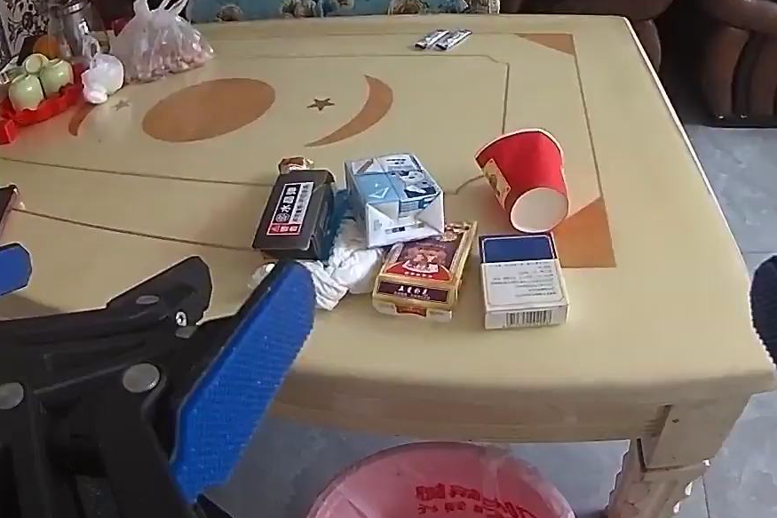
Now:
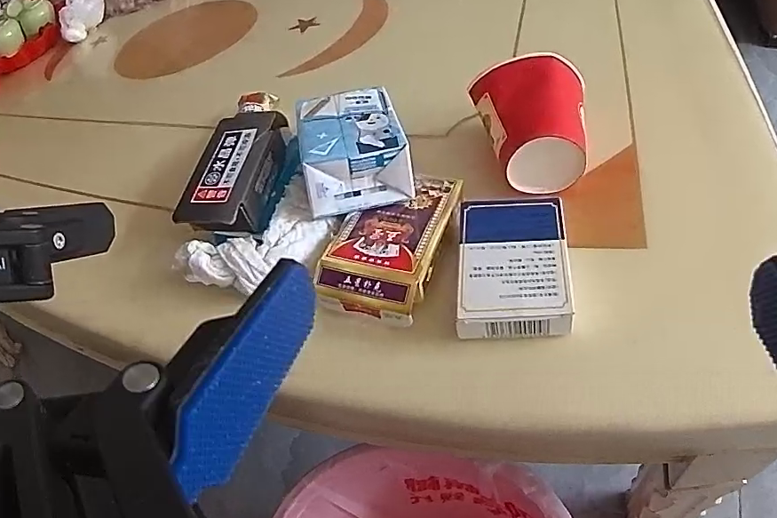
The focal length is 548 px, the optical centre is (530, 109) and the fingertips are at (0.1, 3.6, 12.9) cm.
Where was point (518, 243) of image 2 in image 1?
[524, 262]
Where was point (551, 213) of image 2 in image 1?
[546, 242]
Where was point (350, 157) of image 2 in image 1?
[400, 200]
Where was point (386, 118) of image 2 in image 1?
[422, 174]
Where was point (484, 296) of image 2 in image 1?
[503, 296]
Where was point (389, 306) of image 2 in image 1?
[434, 305]
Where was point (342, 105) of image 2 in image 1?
[385, 165]
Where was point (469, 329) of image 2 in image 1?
[494, 318]
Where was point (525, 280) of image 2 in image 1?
[532, 285]
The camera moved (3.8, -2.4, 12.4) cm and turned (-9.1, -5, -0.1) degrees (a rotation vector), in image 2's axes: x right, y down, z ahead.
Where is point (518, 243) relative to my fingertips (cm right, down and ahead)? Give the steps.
Same point in image 1: (524, 262)
Lens distortion: small
Corrected for the turn = (524, 262) rotated by (9.1, 5, 0.1) degrees = (571, 172)
Disparity in y = 172 − 243 = -71 px
Pixels from centre = 172 − 109 = 63 px
Depth = (focal length × move down − pixels from centre × move ahead) / disparity = (548 × (-2.4) − 63 × 12.4) / (-71) = (-1315.2 − 781.2) / (-71) = -2096.4 / (-71) = 29.5 cm
Right of the camera ≈ -0.7 cm
Down from the camera ≈ 7.4 cm
From the fingertips = (right, down, depth) − fingertips = (-0.7, 7.4, 29.5) − (0.1, 3.6, 12.9) = (-0.8, 3.8, 16.6) cm
Between the fingers? no
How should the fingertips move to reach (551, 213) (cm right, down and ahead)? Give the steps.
Same point in image 1: (546, 242)
Lens distortion: small
Corrected for the turn = (546, 242) rotated by (9.1, 5, 0.1) degrees = (593, 153)
Disparity in y = 153 − 213 = -60 px
Pixels from centre = 153 − 109 = 44 px
Depth = (focal length × move down − pixels from centre × move ahead) / disparity = (548 × (-2.4) − 44 × 12.4) / (-60) = (-1315.2 − 545.6) / (-60) = -1860.8 / (-60) = 31.0 cm
Right of the camera = (x − centre x) × depth / focal length = (551 − 530) × 31.0 / 548 = 1.2 cm
Down from the camera = (y − centre y) × depth / focal length = (213 − 109) × 31.0 / 548 = 5.9 cm
From the fingertips = (right, down, depth) − fingertips = (1.2, 5.9, 31.0) − (0.1, 3.6, 12.9) = (1.1, 2.3, 18.1) cm
Between the fingers? no
